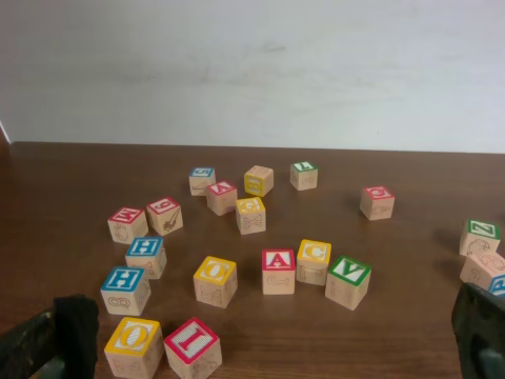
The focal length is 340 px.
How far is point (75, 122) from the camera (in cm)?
64.1
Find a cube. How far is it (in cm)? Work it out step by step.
Position in the image: (124, 290)
Opposite edges: (101, 291), (149, 291)
Size in the image = 149 - 101 = 48 px
Actual size: about 4.2 cm
Depth = focal length * actual size / size in the image = 340 * 4.2 / 48 = 29.8 cm
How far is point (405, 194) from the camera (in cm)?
48.1
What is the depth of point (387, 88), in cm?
55.8
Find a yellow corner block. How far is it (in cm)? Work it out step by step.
Position in the image: (134, 333)
Opposite edges: (129, 355), (135, 318)
Size in the image = sqrt((135 - 129)^2 + (355 - 318)^2) = 37 px
Actual size: about 2.8 cm
Depth = focal length * actual size / size in the image = 340 * 2.8 / 37 = 25.7 cm
